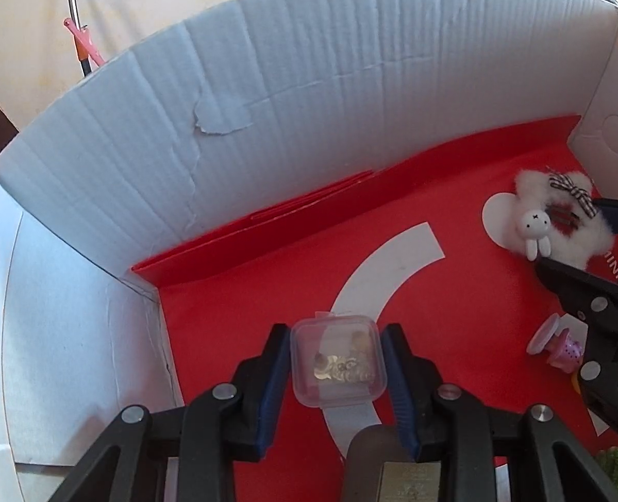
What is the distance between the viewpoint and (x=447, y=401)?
2.65 inches

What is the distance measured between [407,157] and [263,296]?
85mm

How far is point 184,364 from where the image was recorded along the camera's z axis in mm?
128

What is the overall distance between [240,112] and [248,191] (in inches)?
1.31

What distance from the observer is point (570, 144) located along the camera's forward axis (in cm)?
13.6

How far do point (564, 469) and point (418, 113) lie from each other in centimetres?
12.3

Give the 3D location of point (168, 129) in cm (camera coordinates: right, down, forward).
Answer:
(-4.3, -3.6, 8.4)

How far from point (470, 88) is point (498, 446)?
0.403ft

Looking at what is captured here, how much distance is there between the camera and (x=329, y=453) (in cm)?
10.4

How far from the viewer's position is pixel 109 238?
0.10 m

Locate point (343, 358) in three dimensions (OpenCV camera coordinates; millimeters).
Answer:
(12, 38, 107)

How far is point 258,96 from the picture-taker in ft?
0.28

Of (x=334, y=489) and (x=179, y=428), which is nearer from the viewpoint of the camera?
(x=179, y=428)

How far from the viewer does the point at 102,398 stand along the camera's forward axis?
83 millimetres

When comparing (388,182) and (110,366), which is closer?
(110,366)

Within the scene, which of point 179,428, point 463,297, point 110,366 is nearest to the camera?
point 179,428

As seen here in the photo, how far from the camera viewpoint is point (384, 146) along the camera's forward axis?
11.6cm

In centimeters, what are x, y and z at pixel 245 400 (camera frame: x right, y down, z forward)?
(-1.7, 3.8, 7.5)

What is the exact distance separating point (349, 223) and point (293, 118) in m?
0.06

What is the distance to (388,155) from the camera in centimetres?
12.1

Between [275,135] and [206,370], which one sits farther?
[206,370]

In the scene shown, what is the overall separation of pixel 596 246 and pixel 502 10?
0.379 ft

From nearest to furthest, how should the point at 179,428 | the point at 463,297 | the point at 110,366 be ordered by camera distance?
the point at 179,428
the point at 110,366
the point at 463,297
